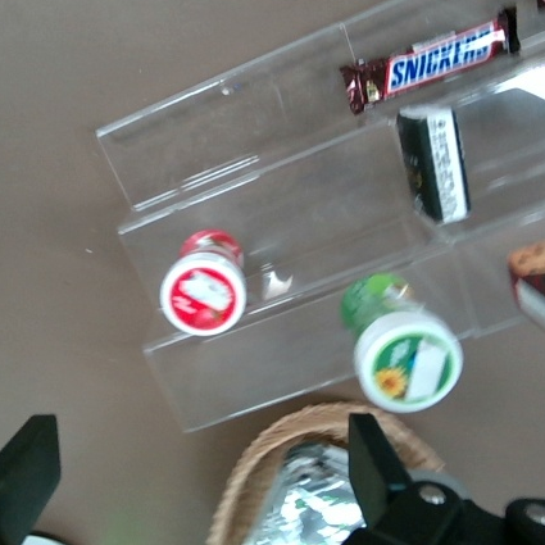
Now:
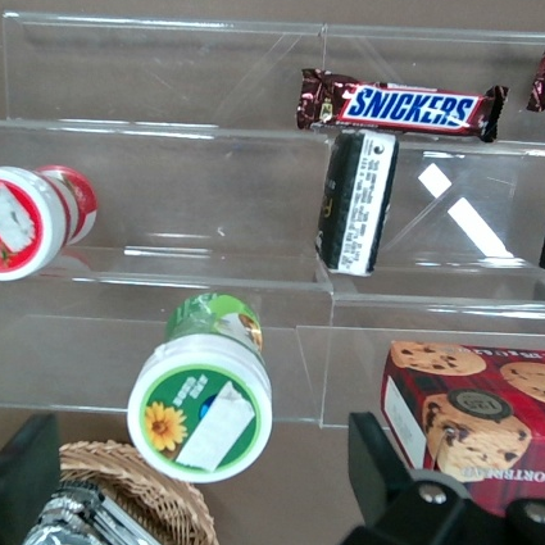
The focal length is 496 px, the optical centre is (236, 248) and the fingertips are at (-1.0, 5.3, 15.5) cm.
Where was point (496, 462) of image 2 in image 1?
out of view
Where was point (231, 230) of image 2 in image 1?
[343, 221]
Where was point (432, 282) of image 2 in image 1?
[518, 193]
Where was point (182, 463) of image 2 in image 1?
[410, 400]
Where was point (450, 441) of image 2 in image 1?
out of view
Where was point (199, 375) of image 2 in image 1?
[399, 343]
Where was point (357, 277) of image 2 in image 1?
[461, 221]
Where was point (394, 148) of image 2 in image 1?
[452, 117]
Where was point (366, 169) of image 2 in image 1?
[437, 143]
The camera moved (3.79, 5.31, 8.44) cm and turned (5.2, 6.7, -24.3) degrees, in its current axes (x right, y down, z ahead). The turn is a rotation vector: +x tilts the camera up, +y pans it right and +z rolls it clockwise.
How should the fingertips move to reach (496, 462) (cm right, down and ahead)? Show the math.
In image 1: out of view, so can't triangulate
Depth by eye ≈ 18.6 cm
Right of the camera ≈ 9.9 cm
Down from the camera ≈ 8.1 cm
From the fingertips = (right, down, depth) − fingertips = (9.9, 8.1, 18.6) − (-1.0, 5.3, 15.5) = (10.9, 2.8, 3.1) cm
Between the fingers? no
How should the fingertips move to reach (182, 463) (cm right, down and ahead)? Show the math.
In image 1: (410, 400)
Lens distortion: small
Corrected for the turn = (410, 400) rotated by (-5.2, -6.7, 24.3) degrees = (267, 493)
Parallax in x = 267 − 182 = 85 px
Pixels from centre = 267 − 236 = 31 px
Depth = (focal length × move right − pixels from centre × move ahead) ÷ parallax = (496 × 3.79 − 31 × 8.44) ÷ 85 = (1879.84 − 261.64) ÷ 85 = 1618.2 ÷ 85 = 19.0 cm
Right of the camera = (x − centre x) × depth ÷ focal length = (182 − 236) × 19.0 ÷ 496 = -2.1 cm
Down from the camera = (y − centre y) × depth ÷ focal length = (463 − 248) × 19.0 ÷ 496 = 8.2 cm
From the fingertips = (right, down, depth) − fingertips = (-2.1, 8.2, 19.0) − (-1.0, 5.3, 15.5) = (-1.1, 2.9, 3.5) cm
Between the fingers? no
